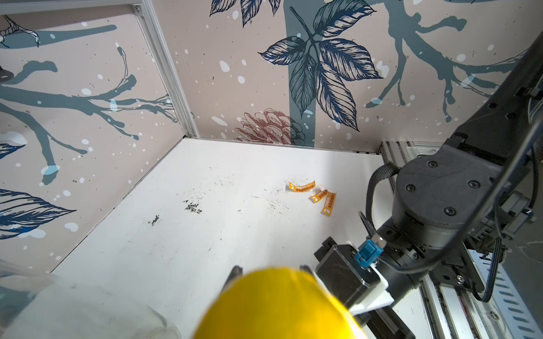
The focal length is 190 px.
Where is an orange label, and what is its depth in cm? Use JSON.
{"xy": [331, 197], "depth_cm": 47.6}
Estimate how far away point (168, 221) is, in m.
0.47
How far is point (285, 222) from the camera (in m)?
0.44
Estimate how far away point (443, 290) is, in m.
0.32
